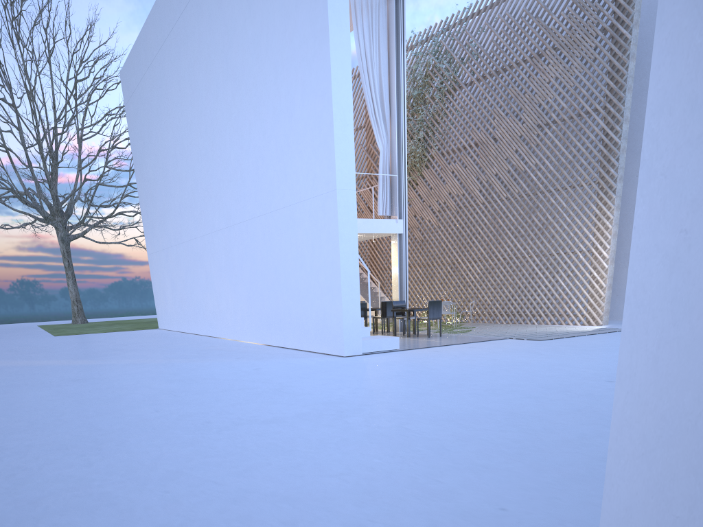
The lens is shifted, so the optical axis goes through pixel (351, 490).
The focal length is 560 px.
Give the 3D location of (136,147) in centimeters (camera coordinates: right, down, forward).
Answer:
(-383, -610, 1006)

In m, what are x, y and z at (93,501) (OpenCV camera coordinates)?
(-0.82, 0.03, 1.79)

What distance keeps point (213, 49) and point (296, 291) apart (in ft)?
10.1

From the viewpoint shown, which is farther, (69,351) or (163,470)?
(69,351)

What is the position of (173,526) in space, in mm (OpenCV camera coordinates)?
(-492, 100, 1561)

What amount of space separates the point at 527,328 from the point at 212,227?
4374 millimetres

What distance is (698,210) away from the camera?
57 cm

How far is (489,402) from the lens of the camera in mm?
2975

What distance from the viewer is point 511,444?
2193mm

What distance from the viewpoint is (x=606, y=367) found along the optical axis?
3.94m

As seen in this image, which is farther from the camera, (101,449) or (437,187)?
(437,187)

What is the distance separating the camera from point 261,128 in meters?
5.71

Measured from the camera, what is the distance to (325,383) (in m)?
3.81

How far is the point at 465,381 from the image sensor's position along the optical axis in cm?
365

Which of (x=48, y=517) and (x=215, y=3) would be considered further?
(x=215, y=3)

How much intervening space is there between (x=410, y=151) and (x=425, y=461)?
886 cm

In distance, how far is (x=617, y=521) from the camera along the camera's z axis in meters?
0.73

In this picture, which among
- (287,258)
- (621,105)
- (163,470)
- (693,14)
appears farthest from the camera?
(621,105)

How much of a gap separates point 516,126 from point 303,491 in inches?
309

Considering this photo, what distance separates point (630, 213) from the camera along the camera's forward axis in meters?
7.61

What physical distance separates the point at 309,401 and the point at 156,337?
666 centimetres

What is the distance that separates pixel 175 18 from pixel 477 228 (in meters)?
4.75

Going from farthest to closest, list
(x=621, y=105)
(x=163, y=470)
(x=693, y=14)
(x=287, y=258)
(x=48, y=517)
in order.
1. (x=621, y=105)
2. (x=287, y=258)
3. (x=163, y=470)
4. (x=48, y=517)
5. (x=693, y=14)
